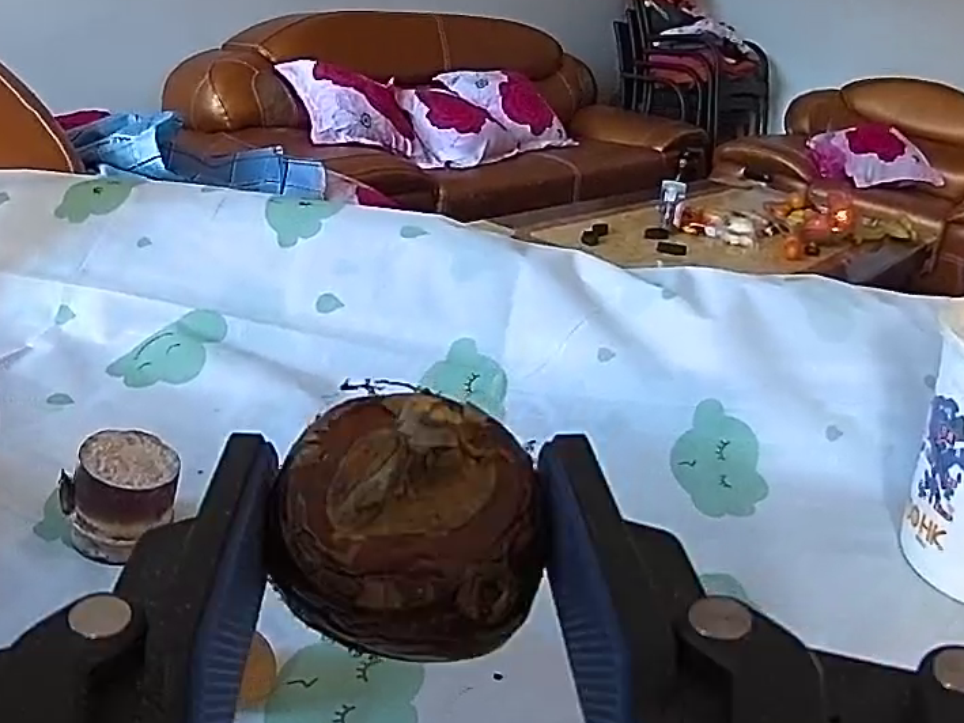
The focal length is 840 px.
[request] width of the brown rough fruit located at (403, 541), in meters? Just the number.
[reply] 0.036
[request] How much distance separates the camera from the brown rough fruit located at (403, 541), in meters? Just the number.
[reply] 0.099
